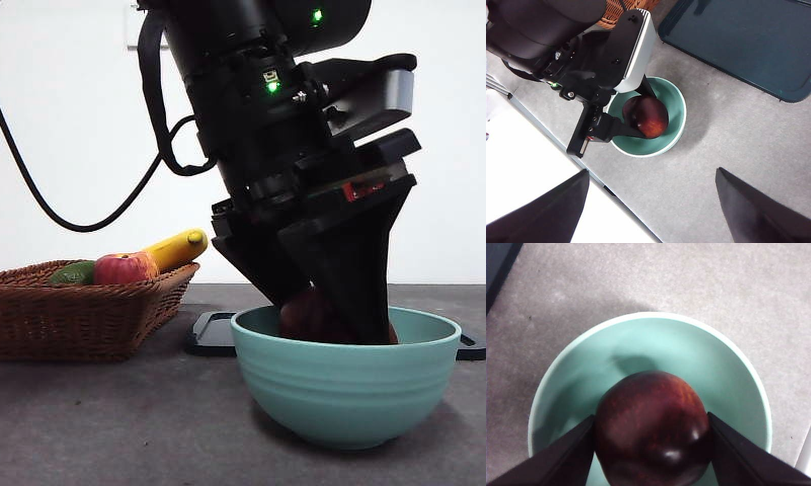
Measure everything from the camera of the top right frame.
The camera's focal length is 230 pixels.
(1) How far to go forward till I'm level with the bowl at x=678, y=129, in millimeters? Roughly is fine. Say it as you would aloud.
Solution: One hundred ninety-three millimetres
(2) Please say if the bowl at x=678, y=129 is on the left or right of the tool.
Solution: Right
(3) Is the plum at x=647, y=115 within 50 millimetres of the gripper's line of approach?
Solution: Yep
